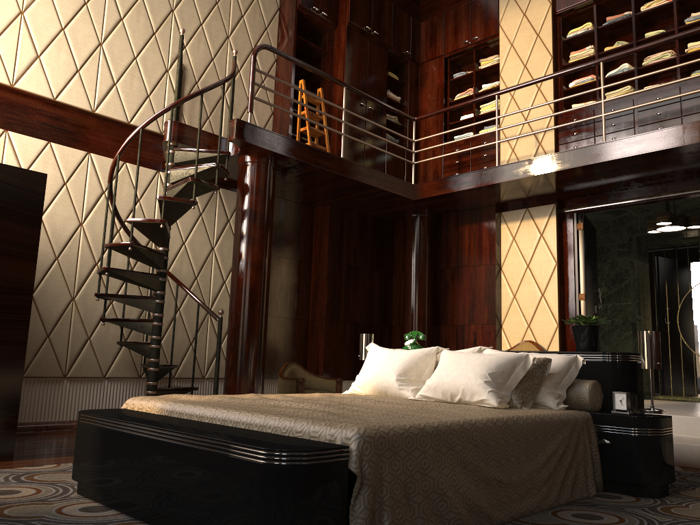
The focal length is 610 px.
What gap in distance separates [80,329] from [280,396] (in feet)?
8.13

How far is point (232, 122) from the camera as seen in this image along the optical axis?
182 inches

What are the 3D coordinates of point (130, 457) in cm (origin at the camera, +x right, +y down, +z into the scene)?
(-77, 68, 212)

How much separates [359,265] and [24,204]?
12.6ft

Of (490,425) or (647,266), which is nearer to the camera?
(490,425)

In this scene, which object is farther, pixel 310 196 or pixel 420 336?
pixel 310 196

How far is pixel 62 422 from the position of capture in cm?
449

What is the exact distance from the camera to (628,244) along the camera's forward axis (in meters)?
6.89

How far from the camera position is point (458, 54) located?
23.2 feet

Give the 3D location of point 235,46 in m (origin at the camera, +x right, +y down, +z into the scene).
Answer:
(-1.13, -2.13, 5.98)

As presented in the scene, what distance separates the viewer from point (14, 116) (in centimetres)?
454

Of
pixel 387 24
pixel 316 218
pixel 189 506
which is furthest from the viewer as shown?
pixel 387 24

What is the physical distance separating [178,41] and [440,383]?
13.7 ft

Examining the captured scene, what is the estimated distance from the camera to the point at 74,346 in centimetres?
462

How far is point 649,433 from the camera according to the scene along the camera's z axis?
2.75m

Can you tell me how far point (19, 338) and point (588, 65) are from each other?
4648mm

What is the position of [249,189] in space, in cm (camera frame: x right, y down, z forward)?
(-81, -58, 485)

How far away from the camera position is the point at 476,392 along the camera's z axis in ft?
9.05

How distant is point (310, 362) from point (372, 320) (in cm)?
90

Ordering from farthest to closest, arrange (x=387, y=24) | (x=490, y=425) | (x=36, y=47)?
(x=387, y=24), (x=36, y=47), (x=490, y=425)

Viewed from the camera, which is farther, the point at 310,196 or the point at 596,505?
the point at 310,196

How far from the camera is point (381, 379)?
319 centimetres

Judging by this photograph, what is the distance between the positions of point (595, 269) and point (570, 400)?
3.60 meters
